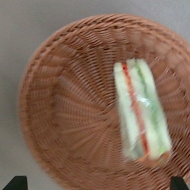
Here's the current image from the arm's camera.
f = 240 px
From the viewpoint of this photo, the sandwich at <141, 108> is 30.1 centimetres away.
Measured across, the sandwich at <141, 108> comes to 6.2 centimetres.
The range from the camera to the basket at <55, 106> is 39.9 centimetres.
